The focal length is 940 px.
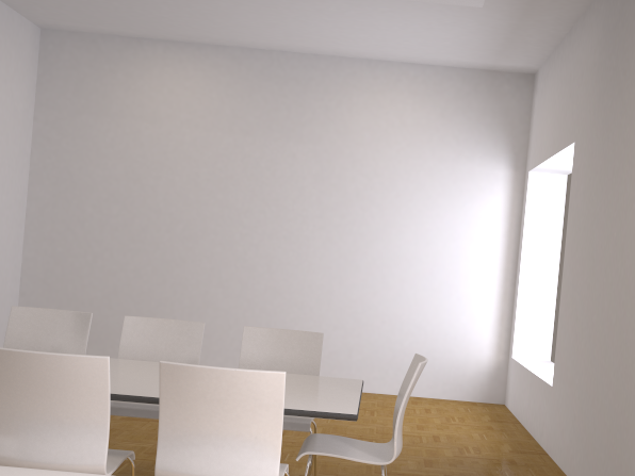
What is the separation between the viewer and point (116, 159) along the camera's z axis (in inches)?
400

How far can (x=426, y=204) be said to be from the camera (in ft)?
32.5

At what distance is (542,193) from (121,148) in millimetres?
4410

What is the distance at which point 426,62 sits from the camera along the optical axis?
986 centimetres

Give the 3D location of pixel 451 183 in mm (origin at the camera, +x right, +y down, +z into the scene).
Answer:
(1409, -573, 9907)

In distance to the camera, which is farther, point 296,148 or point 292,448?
point 296,148

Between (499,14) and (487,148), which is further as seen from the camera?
(487,148)

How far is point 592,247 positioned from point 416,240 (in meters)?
3.71

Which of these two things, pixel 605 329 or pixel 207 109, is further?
pixel 207 109

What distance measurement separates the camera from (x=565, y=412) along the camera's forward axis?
21.9ft

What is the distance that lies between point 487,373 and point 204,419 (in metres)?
6.65

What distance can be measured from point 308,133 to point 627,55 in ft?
15.2

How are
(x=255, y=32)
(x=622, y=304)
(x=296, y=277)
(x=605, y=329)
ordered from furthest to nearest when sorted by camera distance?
(x=296, y=277)
(x=255, y=32)
(x=605, y=329)
(x=622, y=304)

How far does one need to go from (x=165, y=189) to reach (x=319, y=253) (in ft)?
5.72

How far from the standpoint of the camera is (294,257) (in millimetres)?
10003

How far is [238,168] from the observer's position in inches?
396

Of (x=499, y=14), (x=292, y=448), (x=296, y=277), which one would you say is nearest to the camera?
(x=292, y=448)

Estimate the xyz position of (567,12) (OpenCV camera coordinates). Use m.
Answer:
(1.99, -1.80, 7.49)

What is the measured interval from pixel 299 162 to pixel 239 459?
663 cm

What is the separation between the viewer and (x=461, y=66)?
988cm

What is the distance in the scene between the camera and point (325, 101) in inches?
395

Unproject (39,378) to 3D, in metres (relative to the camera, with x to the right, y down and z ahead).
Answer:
(-1.03, 0.53, 3.60)

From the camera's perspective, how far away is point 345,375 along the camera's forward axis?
391 inches
